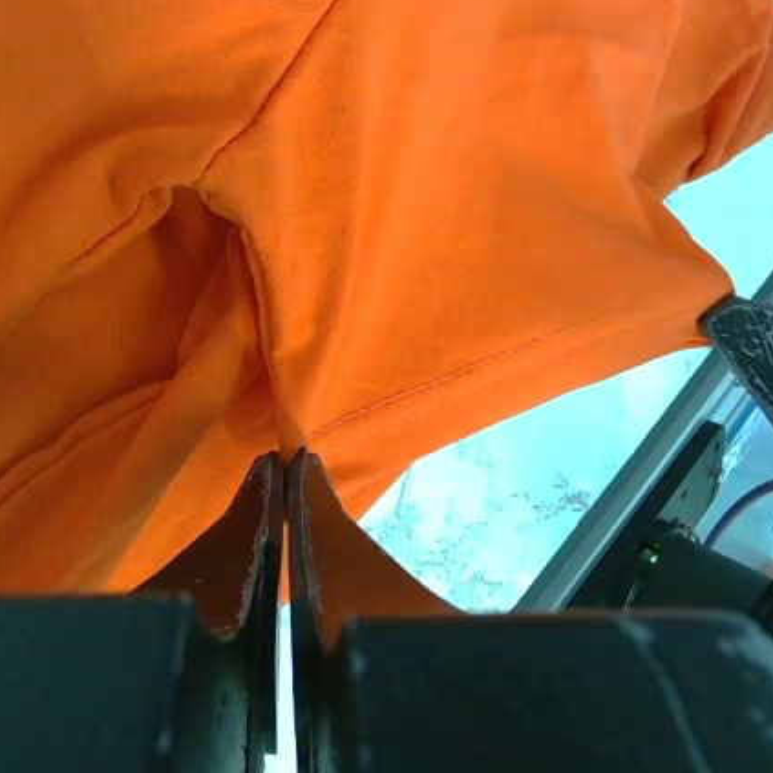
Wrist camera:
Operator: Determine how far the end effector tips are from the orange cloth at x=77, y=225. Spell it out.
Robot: Six centimetres.
